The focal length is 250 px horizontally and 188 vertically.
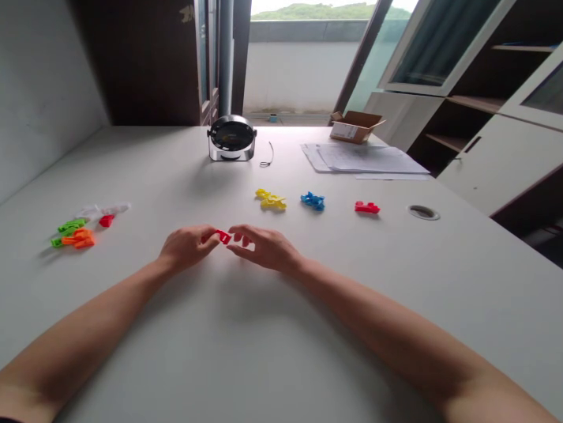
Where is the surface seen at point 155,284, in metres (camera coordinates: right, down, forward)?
(-0.198, 0.155, 0.375)

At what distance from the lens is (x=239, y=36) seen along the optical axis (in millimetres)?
1425

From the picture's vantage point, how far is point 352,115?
96.4cm

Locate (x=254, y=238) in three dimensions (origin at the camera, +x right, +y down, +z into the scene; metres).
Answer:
(-0.049, 0.062, 0.443)

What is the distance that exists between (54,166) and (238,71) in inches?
64.40

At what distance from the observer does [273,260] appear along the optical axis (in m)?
0.450

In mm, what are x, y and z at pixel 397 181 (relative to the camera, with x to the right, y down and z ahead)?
(325, -123, 827)

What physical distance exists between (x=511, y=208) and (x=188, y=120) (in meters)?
1.815

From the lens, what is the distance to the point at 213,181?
692 millimetres

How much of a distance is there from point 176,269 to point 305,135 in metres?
0.886

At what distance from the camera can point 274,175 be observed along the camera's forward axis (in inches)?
29.84

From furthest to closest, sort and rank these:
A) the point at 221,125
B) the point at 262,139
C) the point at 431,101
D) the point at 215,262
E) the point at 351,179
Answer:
1. the point at 431,101
2. the point at 262,139
3. the point at 351,179
4. the point at 221,125
5. the point at 215,262

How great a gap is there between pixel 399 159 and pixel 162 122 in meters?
0.961

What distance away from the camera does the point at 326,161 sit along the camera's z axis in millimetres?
860

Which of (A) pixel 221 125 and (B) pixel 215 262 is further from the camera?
(A) pixel 221 125

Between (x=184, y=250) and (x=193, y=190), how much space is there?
1.003 ft

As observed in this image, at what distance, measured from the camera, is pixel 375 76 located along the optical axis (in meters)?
1.896

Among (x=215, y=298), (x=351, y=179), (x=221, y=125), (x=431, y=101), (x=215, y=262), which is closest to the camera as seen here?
(x=215, y=298)

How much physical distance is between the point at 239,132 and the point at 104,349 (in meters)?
0.700

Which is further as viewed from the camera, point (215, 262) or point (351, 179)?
point (351, 179)

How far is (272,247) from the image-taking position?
44.5cm

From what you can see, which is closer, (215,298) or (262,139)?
(215,298)

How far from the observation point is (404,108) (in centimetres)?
193.7
